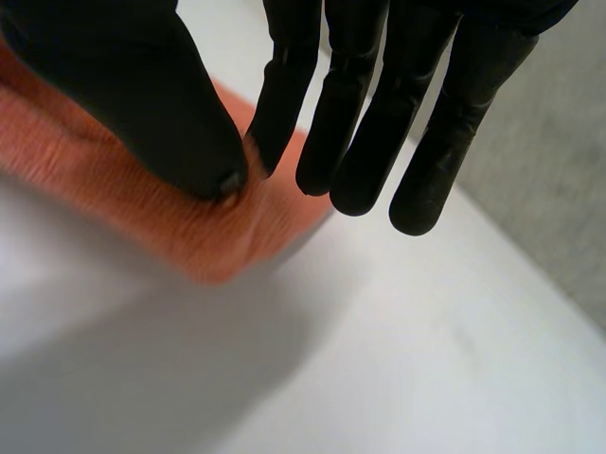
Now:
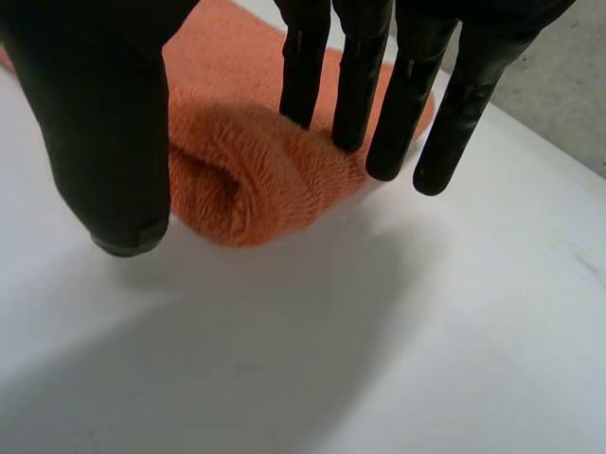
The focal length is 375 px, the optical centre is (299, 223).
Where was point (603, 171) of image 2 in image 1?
[503, 227]
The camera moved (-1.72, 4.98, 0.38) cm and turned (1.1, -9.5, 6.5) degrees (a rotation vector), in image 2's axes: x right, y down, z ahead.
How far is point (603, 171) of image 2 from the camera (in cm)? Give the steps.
Same point in image 1: (503, 227)
Lens distortion: small
Without the rotation = (503, 227) rotated by (-1.1, 9.5, -6.5) degrees = (592, 205)
Shift in y = 205 - 171 = 34 px
Pixels from centre = 205 - 223 = -18 px
Depth = (focal length · move down - pixels from centre · move ahead) / shift = (375 · 4.98 - (-18) · 0.38) / 34 = (1867.5 - (-6.84)) / 34 = 1874.34 / 34 = 55.1 cm
